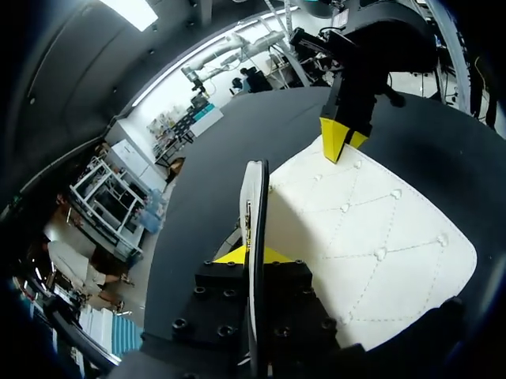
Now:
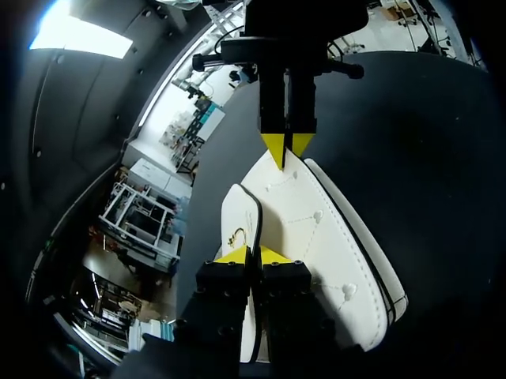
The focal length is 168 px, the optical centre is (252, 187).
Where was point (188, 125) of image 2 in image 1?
[179, 119]
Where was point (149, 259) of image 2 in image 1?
[110, 244]
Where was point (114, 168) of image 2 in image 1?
[96, 141]
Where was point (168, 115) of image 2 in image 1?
[163, 104]
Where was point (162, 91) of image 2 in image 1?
[167, 76]
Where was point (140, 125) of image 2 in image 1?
[133, 105]
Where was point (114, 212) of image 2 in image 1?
[85, 186]
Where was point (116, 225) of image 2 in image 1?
[85, 200]
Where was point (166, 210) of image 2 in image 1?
[136, 198]
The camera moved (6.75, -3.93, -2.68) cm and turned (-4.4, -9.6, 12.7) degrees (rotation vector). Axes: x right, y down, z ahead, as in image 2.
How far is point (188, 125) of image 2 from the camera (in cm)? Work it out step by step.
Same point in image 1: (179, 119)
Lens distortion: too large to triangulate
Estimated depth: about 509.5 cm
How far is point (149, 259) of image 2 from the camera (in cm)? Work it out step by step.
Same point in image 1: (110, 244)
Lens distortion: too large to triangulate
Estimated depth: about 268.9 cm
